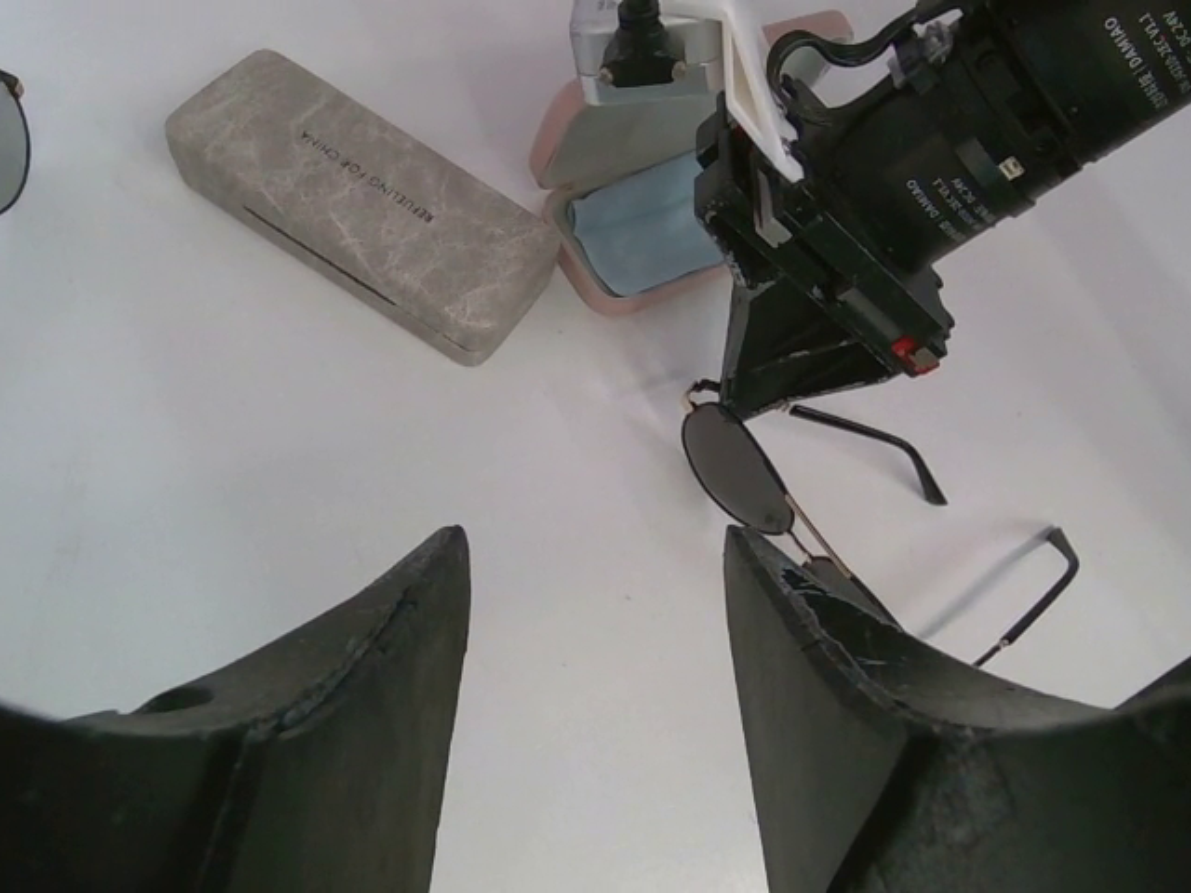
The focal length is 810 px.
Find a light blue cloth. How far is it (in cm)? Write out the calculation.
Position in the image: (648, 246)
Opposite edges: (628, 177), (666, 282)
Size in pixels = √((666 - 628)² + (282 - 177)²) = 112 px
Actual size ≈ 5.5 cm
Distance = focal length × actual size / size in pixels = 810 × 5.5 / 112 = 39.8 cm
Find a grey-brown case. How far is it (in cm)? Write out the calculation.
Position in the image: (324, 177)
Opposite edges: (196, 95), (527, 308)
Size in pixels = √((527 - 196)² + (308 - 95)²) = 394 px
Actual size ≈ 16.2 cm
Distance = focal length × actual size / size in pixels = 810 × 16.2 / 394 = 33.3 cm
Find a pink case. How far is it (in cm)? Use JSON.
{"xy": [642, 134], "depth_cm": 36.2}
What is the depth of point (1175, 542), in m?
0.406
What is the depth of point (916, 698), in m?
0.072
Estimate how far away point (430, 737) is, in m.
0.111
